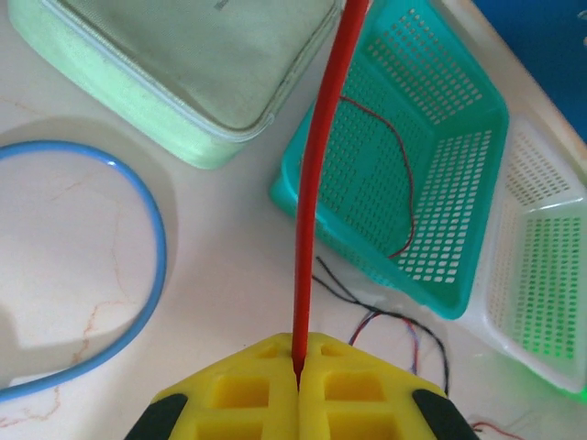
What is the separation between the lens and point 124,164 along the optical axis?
321 millimetres

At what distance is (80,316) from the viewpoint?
11.32 inches

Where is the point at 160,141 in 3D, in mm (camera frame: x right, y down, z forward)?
(-124, -73, 336)

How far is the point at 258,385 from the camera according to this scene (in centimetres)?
7.2

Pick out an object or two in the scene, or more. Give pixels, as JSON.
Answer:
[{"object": "red wire", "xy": [316, 183]}]

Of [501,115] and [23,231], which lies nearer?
[23,231]

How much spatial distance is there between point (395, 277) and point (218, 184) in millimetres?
198

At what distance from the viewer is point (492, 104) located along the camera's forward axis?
1.682 feet

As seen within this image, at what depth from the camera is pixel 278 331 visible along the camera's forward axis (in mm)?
380

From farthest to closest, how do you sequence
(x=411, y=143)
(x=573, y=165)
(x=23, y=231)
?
(x=573, y=165), (x=411, y=143), (x=23, y=231)

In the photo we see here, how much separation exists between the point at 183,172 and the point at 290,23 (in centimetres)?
17.7

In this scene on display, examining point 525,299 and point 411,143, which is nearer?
point 411,143

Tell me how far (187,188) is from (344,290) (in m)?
0.216

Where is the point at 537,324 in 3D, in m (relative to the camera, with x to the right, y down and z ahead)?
(0.389, 0.168, 0.569)

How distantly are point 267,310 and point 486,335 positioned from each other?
28.2cm

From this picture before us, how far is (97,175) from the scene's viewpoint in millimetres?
311

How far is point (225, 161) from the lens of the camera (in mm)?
360

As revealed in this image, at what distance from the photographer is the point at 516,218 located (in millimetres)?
671
